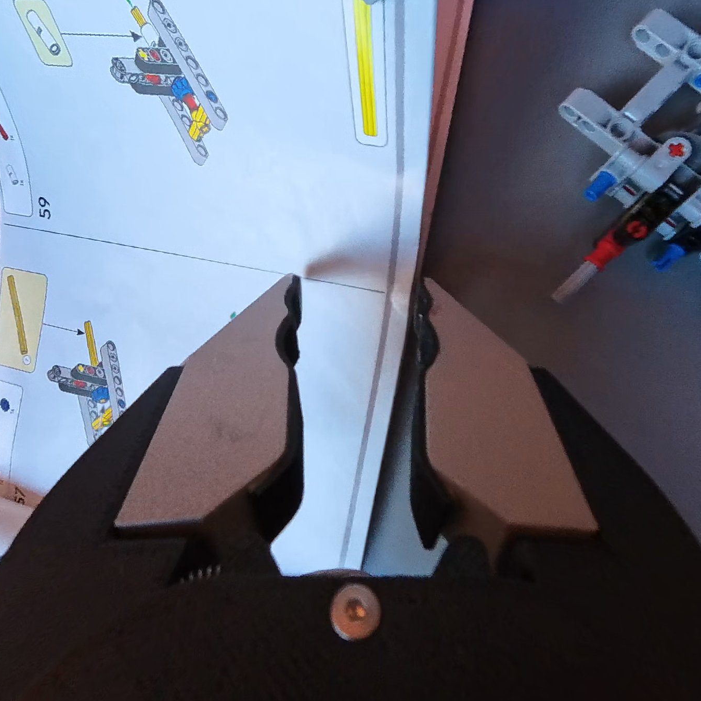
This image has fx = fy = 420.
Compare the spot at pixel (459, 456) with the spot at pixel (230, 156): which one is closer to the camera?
The spot at pixel (459, 456) is nearer.
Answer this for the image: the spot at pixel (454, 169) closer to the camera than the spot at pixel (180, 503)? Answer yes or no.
No.
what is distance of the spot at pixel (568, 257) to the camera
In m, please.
The spot at pixel (568, 257) sits about 0.148 metres away.
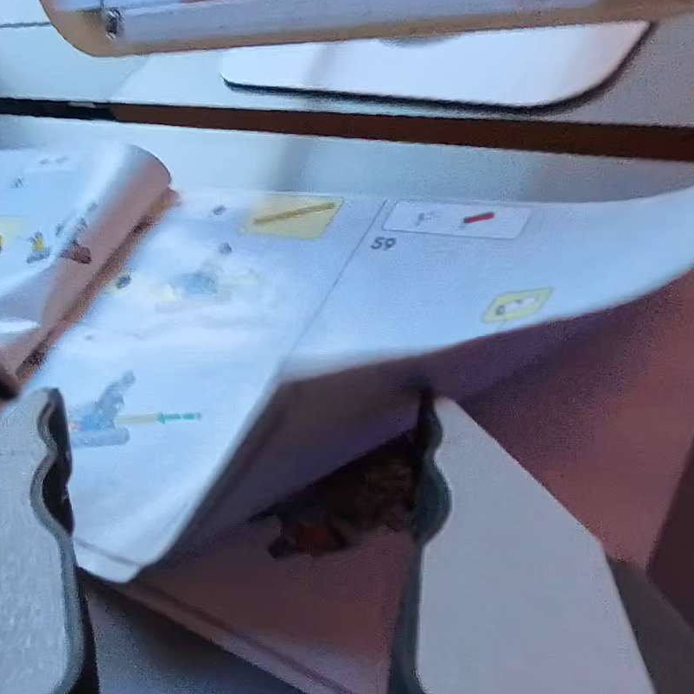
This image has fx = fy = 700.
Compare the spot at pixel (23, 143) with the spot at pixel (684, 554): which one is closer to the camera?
The spot at pixel (684, 554) is nearer.
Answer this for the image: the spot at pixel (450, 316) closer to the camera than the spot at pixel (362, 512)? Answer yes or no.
No.
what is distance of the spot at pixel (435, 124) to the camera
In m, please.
The spot at pixel (435, 124) sits about 0.354 metres away.
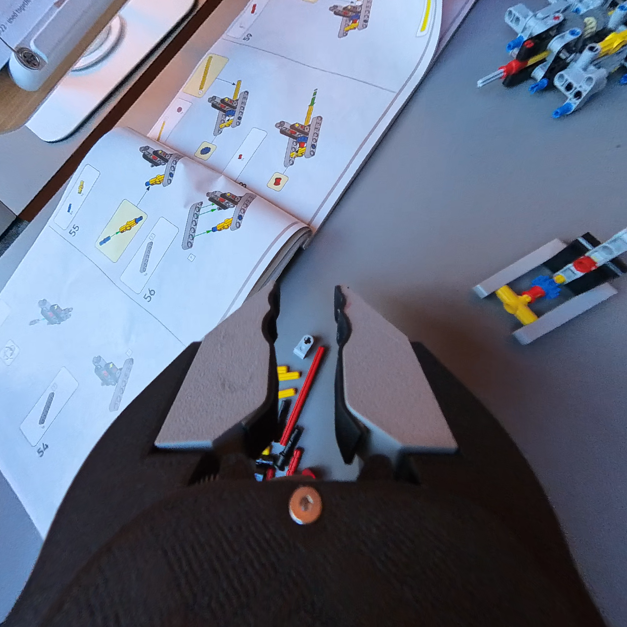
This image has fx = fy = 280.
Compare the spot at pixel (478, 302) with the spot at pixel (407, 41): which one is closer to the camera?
The spot at pixel (478, 302) is nearer.
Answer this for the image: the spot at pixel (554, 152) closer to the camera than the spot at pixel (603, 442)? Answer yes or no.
No.
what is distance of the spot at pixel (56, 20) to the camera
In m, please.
The spot at pixel (56, 20) sits about 0.184 metres away.
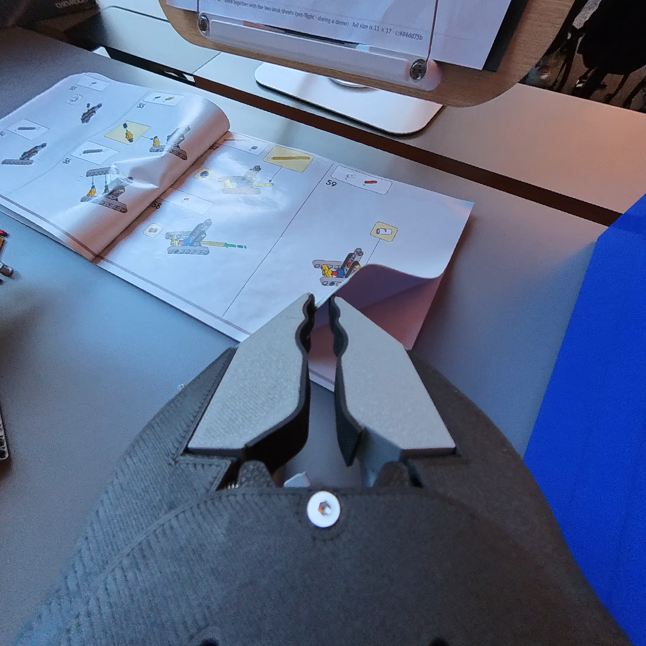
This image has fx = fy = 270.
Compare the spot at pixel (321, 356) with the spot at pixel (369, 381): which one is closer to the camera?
The spot at pixel (369, 381) is nearer.
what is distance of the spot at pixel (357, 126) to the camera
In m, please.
The spot at pixel (357, 126) sits about 0.292 metres away.
